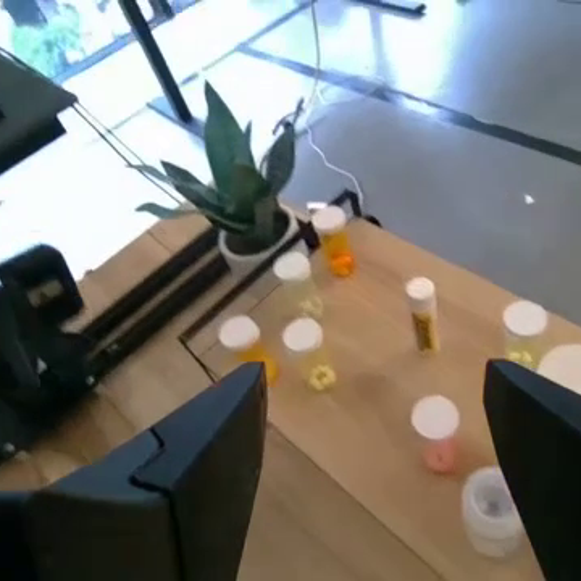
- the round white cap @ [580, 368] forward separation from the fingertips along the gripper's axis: 16 centimetres
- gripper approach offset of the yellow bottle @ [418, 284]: 23 centimetres
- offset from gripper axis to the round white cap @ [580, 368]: 13 centimetres to the right, 9 centimetres down
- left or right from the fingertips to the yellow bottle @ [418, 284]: right
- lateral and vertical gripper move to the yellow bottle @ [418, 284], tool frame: 4 centimetres to the right, 6 centimetres down
